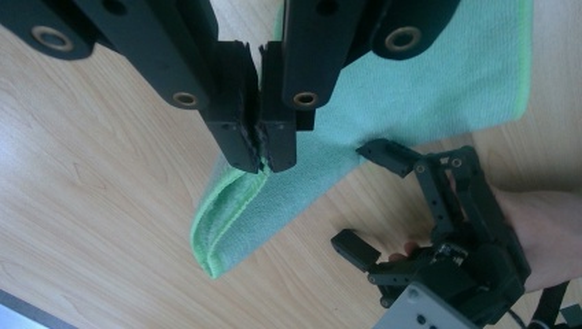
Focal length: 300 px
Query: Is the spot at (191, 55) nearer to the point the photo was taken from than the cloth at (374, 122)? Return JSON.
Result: {"estimate": true}
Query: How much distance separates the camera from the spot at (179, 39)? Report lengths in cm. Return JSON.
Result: {"estimate_cm": 5.6}
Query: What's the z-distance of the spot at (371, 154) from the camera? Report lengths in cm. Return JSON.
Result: {"estimate_cm": 21.2}
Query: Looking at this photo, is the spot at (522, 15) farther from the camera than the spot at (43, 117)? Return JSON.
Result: {"estimate": false}
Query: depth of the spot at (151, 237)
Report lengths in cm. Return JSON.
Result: {"estimate_cm": 28.8}
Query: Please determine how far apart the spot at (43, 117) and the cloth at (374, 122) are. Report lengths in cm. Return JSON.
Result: {"estimate_cm": 24.7}
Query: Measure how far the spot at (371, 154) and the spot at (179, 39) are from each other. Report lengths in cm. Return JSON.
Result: {"estimate_cm": 17.5}
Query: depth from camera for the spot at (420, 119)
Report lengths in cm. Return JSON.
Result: {"estimate_cm": 21.9}
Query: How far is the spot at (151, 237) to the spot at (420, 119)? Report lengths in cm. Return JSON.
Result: {"estimate_cm": 26.3}
